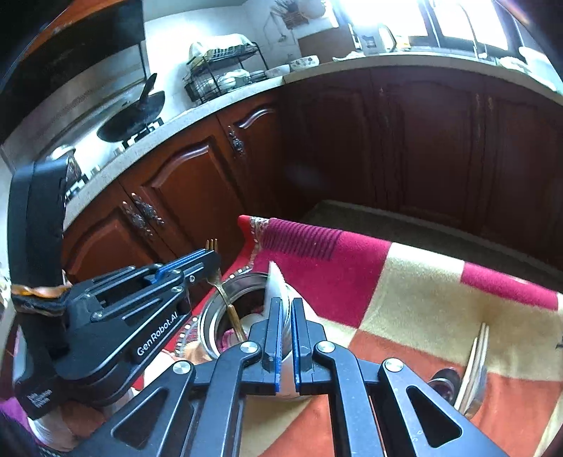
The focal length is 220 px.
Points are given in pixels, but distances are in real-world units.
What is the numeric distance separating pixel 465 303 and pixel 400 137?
0.73 m

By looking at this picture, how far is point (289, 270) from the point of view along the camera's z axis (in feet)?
1.00

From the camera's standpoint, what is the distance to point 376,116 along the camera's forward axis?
656 millimetres

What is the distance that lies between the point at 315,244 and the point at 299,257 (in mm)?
29

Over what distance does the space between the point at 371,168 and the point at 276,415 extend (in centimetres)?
94.5

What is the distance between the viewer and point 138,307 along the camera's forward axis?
91mm

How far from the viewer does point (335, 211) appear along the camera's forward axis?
115.5 cm

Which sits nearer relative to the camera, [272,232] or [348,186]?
[272,232]

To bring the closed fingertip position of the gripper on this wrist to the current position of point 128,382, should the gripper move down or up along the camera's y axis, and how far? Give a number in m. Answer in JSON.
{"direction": "down", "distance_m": 0.018}

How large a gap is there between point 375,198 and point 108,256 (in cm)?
111.7

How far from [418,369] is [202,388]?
0.709 feet

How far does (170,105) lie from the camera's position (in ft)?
2.93

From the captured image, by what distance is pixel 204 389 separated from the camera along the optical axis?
0.06 m

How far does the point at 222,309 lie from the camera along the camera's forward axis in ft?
0.60

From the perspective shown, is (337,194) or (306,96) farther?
(337,194)

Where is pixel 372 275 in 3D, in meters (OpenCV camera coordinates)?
(0.103, 0.029, 0.235)

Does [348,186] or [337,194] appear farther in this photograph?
[337,194]

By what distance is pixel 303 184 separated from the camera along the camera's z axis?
108.7 centimetres

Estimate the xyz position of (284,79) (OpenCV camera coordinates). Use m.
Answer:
(0.005, -0.753, 0.746)

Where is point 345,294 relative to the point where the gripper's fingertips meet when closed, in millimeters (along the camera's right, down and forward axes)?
(74, 17, 121)

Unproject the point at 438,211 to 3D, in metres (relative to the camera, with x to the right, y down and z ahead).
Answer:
(0.675, -0.167, 0.755)

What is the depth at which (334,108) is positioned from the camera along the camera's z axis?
0.74 meters

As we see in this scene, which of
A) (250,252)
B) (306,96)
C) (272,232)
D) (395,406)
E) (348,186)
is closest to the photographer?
(395,406)

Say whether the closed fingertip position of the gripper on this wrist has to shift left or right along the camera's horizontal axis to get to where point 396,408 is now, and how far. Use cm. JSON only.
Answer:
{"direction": "right", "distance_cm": 3.4}

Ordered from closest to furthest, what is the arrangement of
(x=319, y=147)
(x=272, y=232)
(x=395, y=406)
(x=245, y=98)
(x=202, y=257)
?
(x=395, y=406), (x=202, y=257), (x=272, y=232), (x=245, y=98), (x=319, y=147)

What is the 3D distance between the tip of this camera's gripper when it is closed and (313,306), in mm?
149

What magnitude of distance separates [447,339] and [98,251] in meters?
0.80
